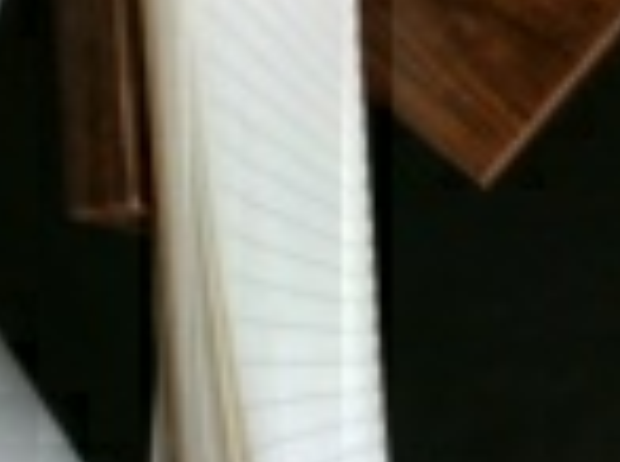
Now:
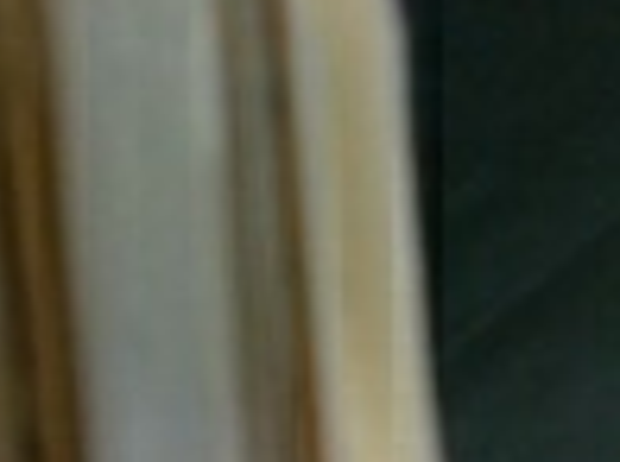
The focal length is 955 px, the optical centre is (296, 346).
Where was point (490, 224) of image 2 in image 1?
[591, 408]
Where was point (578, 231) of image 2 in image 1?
out of view
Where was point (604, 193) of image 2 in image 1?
out of view
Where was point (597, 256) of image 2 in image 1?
out of view
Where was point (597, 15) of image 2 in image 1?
out of view
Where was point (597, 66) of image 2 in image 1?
out of view
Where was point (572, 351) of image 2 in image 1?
out of view
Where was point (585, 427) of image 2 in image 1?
out of view
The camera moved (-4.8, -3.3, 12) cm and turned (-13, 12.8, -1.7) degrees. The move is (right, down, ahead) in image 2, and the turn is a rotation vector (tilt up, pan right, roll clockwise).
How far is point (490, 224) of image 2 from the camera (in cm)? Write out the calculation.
In image 1: (591, 408)
Lens distortion: small
With the camera's turn undone = (591, 408) rotated by (13, -12.8, 1.7) degrees = (371, 196)
Shift in x = 371 − 490 = -119 px
Pixels from centre = 371 − 296 = 75 px
Depth = (focal length × move right − pixels from centre × move ahead) ÷ shift = (955 × (-4.8) − 75 × 12) ÷ (-119) = (-4584 − 900) ÷ (-119) = -5484 ÷ (-119) = 46.1 cm
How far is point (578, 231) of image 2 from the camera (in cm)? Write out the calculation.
In image 1: out of view, so can't triangulate
Depth by eye ≈ 44.8 cm
